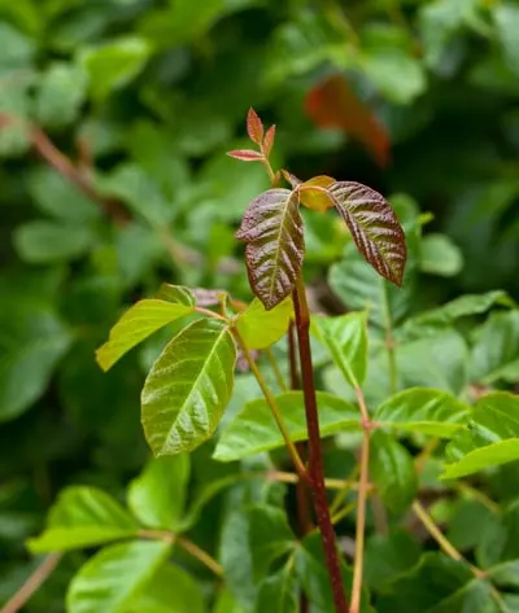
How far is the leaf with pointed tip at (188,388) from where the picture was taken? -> 23.6 in
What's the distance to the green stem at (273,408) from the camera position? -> 24.4 in
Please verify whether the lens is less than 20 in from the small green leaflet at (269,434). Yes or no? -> No
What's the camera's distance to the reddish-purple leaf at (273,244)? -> 22.3 in
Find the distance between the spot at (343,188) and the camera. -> 23.1 in
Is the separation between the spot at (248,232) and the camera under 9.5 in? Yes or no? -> No
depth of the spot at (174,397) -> 23.5 in
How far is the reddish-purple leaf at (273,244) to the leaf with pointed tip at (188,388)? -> 3.0 in
